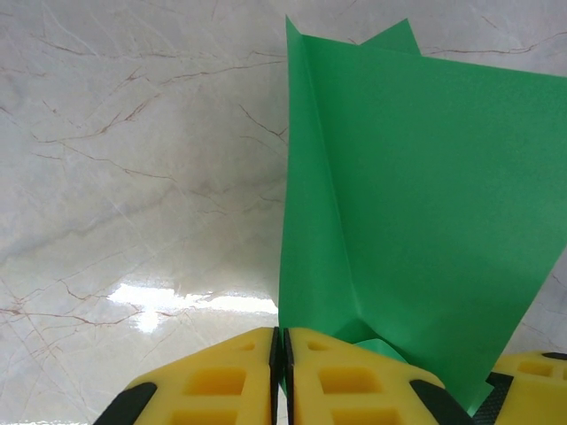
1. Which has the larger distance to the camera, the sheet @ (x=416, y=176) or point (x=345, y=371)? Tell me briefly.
Between the sheet @ (x=416, y=176) and point (x=345, y=371), the more distant from the lens is the sheet @ (x=416, y=176).
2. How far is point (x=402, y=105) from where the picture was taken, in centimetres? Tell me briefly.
Point (x=402, y=105) sits 11.8 centimetres from the camera.
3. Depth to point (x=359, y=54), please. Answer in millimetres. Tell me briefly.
Point (x=359, y=54) appears at a camera distance of 114 millimetres.
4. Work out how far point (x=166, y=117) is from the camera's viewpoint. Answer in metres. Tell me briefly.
The distance from the camera to point (x=166, y=117) is 0.112 metres.
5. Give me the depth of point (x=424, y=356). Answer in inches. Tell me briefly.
Relative to the camera, point (x=424, y=356) sits at a depth of 5.6 inches.
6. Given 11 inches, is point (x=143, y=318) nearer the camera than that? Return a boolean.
true
